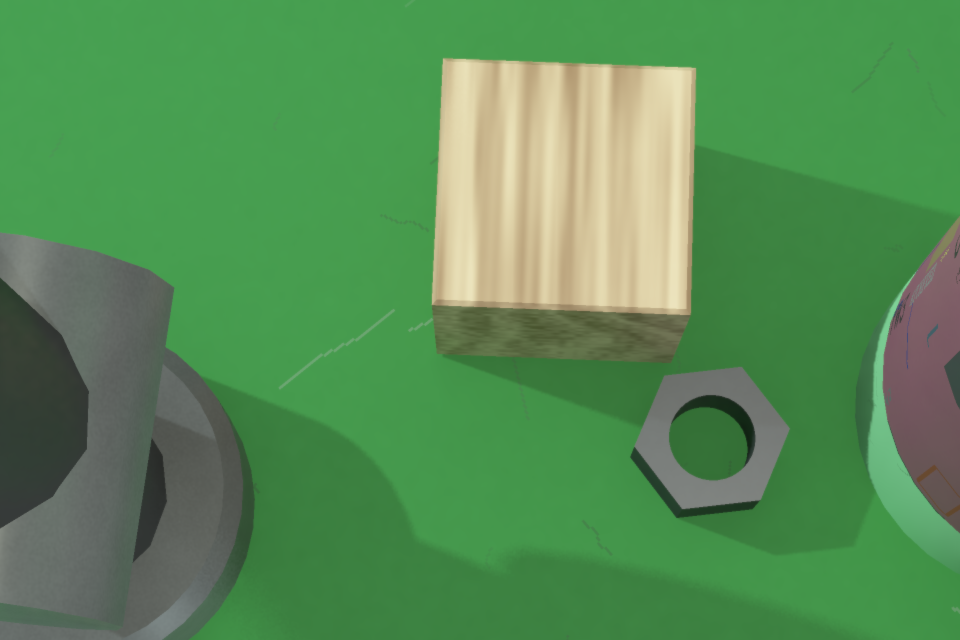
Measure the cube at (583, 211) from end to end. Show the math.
Physical size ≈ 5.7 cm
Opposite edges: (436, 206), (692, 215)
Apparent size = sqrt((692 - 436)^2 + (215 - 206)^2) = 256 px
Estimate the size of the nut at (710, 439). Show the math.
Physical size ≈ 3.8 cm
Opposite edges: (678, 517), (741, 368)
Apparent size = sqrt((741 - 678)^2 + (517 - 368)^2) = 162 px
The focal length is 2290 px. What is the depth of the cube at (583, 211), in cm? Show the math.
Distance = focal length * physical size / apparent size = 2290 * 5.7 / 256 = 51.0 cm
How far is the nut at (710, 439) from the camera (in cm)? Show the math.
Distance = focal length * physical size / apparent size = 2290 * 3.8 / 162 = 53.7 cm
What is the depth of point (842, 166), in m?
0.571
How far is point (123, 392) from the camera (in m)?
0.431
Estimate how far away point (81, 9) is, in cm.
58.1
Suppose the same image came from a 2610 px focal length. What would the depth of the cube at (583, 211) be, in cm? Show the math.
Distance = focal length * physical size / apparent size = 2610 * 5.7 / 256 = 58.1 cm
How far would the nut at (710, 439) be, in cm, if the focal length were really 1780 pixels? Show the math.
Distance = focal length * physical size / apparent size = 1780 * 3.8 / 162 = 41.8 cm
